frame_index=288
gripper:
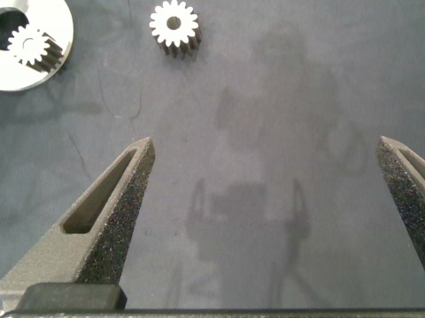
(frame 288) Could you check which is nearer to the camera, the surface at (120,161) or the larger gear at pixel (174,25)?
the surface at (120,161)
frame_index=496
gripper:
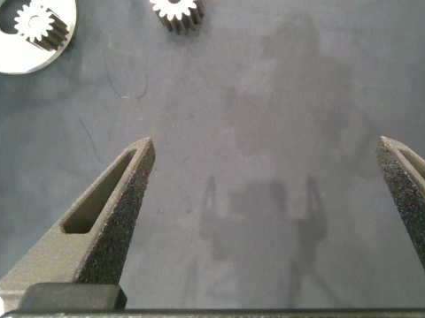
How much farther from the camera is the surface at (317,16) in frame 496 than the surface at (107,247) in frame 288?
22.3 centimetres
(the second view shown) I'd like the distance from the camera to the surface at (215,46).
32.0 centimetres
